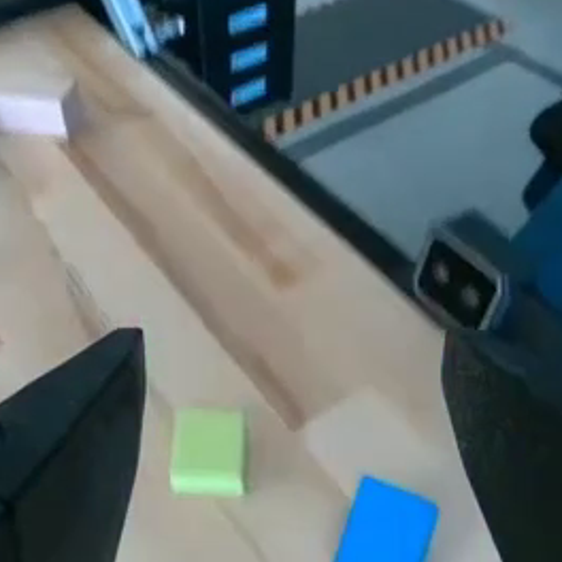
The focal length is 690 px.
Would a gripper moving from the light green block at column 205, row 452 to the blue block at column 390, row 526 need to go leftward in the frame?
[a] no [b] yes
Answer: a
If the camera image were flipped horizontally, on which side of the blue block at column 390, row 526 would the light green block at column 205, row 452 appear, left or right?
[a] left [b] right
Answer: b
